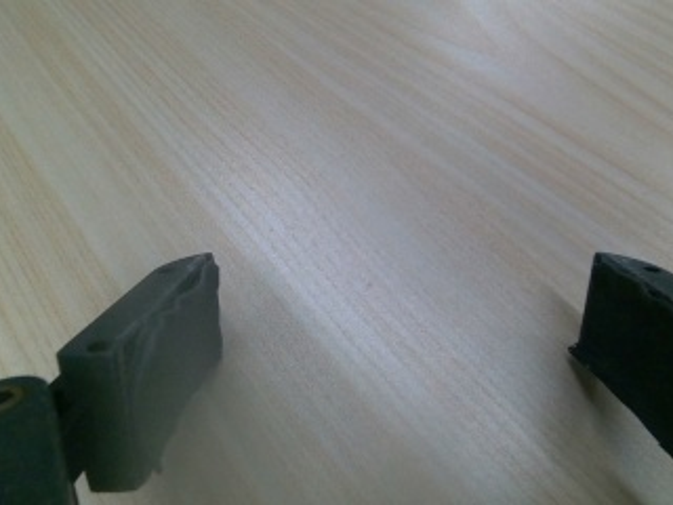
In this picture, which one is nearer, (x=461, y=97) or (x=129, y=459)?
(x=129, y=459)

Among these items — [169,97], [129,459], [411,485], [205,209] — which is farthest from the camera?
[169,97]

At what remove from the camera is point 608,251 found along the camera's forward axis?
11.1 cm

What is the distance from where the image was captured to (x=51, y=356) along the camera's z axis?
106 mm

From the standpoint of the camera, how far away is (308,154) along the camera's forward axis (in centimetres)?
13.1

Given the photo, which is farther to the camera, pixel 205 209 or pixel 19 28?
pixel 19 28

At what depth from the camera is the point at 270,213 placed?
0.400 ft

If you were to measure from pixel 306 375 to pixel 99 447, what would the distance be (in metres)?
0.045

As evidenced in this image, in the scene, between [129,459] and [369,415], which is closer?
[129,459]

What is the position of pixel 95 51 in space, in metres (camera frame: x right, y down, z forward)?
(-0.080, -0.067, 0.156)

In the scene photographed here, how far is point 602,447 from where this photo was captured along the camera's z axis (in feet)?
0.296

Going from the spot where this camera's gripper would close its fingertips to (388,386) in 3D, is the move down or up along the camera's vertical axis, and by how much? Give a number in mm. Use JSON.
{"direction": "down", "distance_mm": 23}

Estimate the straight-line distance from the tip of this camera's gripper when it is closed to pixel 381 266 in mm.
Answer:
5

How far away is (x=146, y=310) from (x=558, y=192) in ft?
0.344

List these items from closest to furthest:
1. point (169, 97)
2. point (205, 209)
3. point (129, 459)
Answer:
point (129, 459) < point (205, 209) < point (169, 97)

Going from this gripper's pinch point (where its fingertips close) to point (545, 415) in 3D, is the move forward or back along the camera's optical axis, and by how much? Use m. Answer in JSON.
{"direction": "back", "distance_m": 0.018}

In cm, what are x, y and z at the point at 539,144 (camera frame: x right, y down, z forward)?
(5.9, -3.1, 12.8)

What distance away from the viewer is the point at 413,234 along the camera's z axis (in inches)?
4.58

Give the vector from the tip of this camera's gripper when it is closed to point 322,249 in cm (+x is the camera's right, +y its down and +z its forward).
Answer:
(-1.8, -0.7, 0.4)

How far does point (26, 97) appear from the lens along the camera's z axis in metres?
0.147

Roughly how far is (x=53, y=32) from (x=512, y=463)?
0.630 feet

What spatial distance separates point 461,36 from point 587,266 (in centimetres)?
8.9

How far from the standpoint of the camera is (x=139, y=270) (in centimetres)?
11.6

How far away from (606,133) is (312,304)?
99 millimetres

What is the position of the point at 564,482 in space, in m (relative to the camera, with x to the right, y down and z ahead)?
(0.045, 0.046, 0.088)

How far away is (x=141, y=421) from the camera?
65 millimetres

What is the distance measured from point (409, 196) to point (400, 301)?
3.1cm
